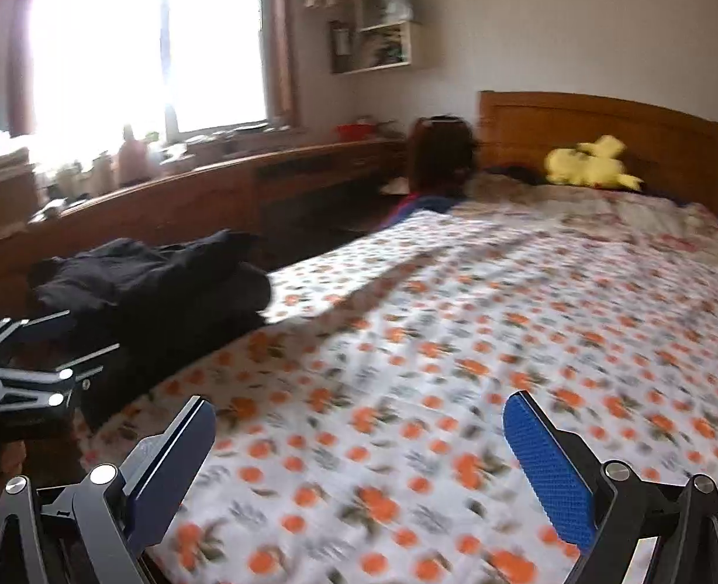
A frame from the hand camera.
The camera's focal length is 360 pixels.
From the viewpoint of this photo, pixel <524, 200> is 142.5 cm away.
Measured from the camera, pixel <649, 215> is 107.6 cm away.
In this photo, of pixel <506, 223> and pixel <370, 373>, the more distant one is pixel <506, 223>.
Relative to the camera, pixel <591, 227> sits at a depth of 104.5 cm.
The distance between the lens and pixel <124, 206> is 90.7 cm.
